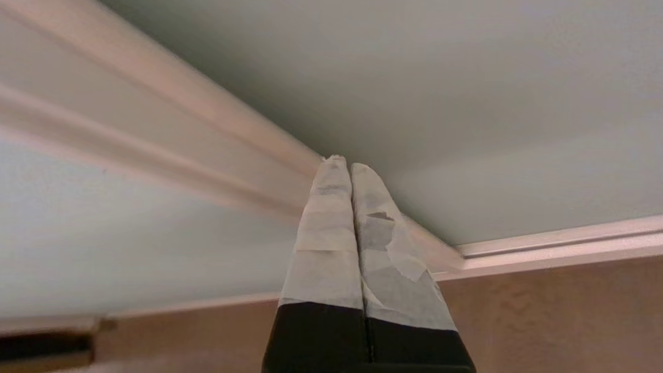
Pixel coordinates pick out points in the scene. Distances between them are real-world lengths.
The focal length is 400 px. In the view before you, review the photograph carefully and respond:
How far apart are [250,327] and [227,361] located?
96 mm

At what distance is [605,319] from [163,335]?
937 millimetres

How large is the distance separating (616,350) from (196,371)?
0.838 meters

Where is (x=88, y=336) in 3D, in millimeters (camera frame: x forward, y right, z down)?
(1054, -683, 422)

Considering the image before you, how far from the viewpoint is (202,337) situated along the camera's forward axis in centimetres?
92.1

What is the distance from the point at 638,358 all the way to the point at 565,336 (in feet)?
0.327

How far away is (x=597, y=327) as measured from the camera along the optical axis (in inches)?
26.14

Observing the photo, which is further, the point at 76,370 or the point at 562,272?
the point at 76,370

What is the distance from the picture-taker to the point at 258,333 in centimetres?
87.3

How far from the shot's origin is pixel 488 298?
0.729 m

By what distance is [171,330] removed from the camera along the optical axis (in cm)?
95.7

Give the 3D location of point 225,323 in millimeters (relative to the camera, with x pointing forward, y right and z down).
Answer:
(908, -251, 322)

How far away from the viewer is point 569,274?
698 millimetres

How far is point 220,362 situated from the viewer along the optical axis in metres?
0.888

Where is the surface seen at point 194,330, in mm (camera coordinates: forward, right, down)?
(934, -335, 351)

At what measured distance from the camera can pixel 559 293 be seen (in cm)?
69.5

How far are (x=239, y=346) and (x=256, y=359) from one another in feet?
0.173

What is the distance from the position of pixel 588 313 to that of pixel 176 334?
0.875 meters

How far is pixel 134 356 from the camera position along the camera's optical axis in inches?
38.49
